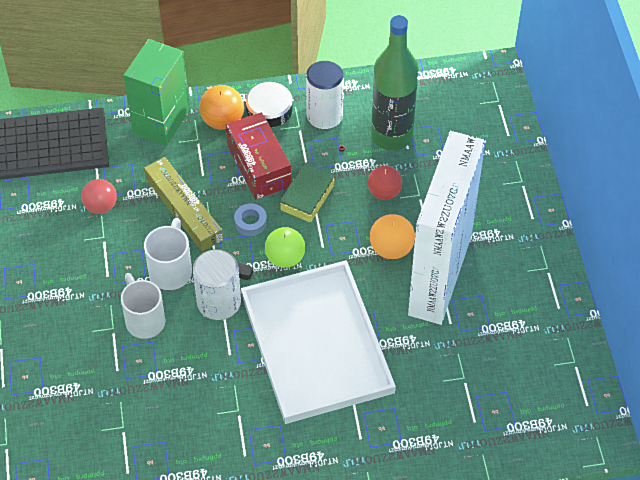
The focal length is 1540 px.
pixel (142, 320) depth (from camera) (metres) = 2.5
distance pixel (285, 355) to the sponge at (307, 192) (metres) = 0.3
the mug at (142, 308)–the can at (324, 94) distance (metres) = 0.5
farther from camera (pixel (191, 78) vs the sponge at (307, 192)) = pixel (191, 78)
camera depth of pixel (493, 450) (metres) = 2.4
